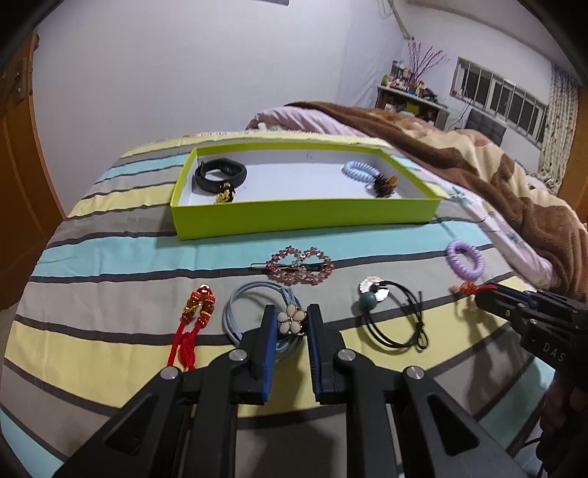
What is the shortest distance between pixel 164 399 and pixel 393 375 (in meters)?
0.075

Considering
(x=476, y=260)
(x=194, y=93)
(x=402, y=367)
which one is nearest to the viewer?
(x=402, y=367)

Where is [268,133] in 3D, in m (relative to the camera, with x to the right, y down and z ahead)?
(-0.044, -0.234, 0.399)

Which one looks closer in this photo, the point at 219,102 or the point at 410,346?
the point at 410,346

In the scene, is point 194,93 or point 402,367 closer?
point 402,367

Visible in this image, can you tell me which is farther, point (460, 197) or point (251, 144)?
point (460, 197)

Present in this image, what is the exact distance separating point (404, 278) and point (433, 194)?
0.131 metres

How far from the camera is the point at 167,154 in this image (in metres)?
0.318

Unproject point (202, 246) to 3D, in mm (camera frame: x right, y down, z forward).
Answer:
(-72, -5, 176)

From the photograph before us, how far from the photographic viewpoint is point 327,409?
9.9 cm

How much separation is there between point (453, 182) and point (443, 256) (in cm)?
46.3

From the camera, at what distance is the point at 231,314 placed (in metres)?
0.135

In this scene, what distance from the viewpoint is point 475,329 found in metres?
0.136

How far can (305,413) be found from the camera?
97mm

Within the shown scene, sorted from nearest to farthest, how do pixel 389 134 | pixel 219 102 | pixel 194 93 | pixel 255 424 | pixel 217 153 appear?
pixel 255 424 < pixel 217 153 < pixel 389 134 < pixel 194 93 < pixel 219 102

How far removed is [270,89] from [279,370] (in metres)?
1.554

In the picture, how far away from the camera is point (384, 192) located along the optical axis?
0.827 feet

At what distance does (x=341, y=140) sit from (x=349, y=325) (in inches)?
15.35

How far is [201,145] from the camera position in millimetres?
344

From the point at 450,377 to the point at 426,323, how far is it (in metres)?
0.047

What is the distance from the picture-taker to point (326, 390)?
6.2 centimetres

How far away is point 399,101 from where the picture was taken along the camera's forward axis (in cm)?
184.0

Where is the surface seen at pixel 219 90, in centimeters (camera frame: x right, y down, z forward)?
(-40.1, -91.8, 99.1)
